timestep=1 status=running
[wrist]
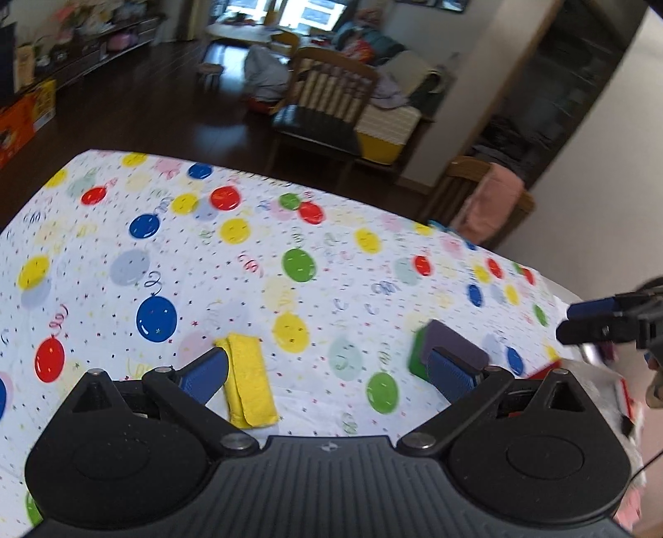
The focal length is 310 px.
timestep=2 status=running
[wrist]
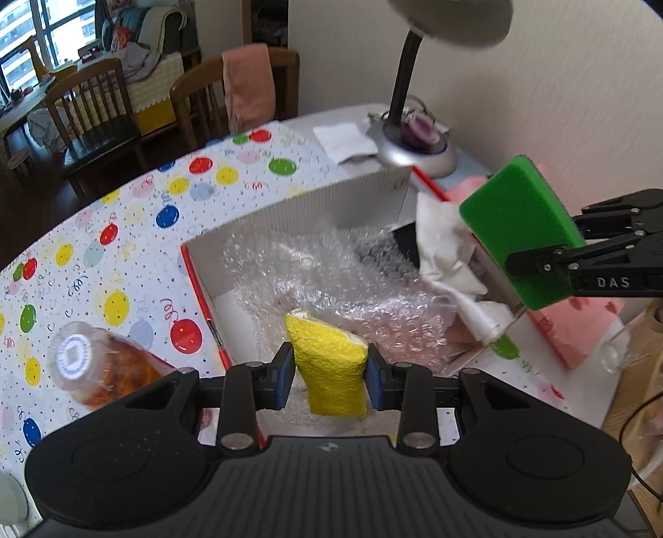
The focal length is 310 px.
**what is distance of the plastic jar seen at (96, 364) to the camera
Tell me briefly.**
The camera is 13.4 cm from the plastic jar seen at (96, 364).

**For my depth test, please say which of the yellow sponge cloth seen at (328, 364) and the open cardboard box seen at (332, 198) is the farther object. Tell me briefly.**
The open cardboard box, I'd say.

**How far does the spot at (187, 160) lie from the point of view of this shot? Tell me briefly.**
Depth: 49.6 cm.

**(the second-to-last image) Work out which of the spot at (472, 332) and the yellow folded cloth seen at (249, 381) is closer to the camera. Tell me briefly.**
The yellow folded cloth seen at (249, 381) is in front.

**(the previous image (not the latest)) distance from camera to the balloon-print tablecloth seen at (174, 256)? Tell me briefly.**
33.1 cm or so.

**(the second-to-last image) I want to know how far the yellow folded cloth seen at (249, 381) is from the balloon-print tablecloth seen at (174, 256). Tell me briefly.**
Roughly 17.5 cm in a straight line.

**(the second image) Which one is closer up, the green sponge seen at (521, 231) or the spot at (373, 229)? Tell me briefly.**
That's the green sponge seen at (521, 231).

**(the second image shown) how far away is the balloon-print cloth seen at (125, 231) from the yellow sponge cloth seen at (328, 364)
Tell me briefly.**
approx 43.4 cm

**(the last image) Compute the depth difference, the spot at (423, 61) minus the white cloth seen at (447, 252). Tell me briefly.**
It's 31.6 cm deeper.

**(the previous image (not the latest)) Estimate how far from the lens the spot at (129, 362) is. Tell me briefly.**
Roughly 24.2 cm.

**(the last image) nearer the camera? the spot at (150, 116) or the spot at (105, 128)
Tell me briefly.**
Closer: the spot at (105, 128)

